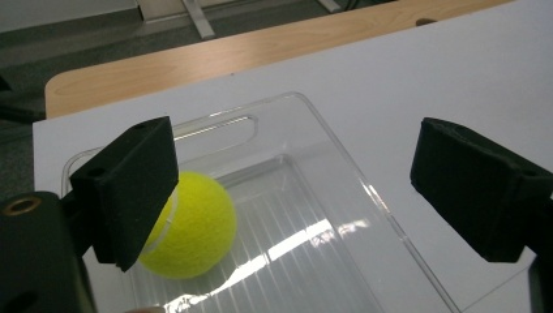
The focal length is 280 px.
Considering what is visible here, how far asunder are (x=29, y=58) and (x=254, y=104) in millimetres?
1634

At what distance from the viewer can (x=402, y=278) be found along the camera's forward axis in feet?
0.568

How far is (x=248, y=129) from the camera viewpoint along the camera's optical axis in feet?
0.903

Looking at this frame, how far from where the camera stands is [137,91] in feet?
1.101

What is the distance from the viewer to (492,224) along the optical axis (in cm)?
6.8

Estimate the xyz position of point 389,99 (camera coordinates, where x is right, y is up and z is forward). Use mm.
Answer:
(128, 65, 321)

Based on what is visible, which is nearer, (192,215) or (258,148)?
(192,215)

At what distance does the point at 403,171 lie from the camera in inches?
10.47

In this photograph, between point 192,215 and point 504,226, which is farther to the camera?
point 192,215

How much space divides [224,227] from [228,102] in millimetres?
167

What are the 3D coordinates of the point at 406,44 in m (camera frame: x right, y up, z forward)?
(0.178, 0.153, 0.386)

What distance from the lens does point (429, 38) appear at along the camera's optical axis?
0.400m

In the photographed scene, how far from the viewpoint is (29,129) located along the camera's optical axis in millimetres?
1083

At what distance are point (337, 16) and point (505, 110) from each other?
0.906 ft

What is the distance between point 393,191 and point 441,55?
0.239 meters

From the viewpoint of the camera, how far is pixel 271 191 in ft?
0.795

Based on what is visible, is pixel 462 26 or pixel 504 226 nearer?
pixel 504 226

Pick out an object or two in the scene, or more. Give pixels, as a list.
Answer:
- clear tray (338, 196)
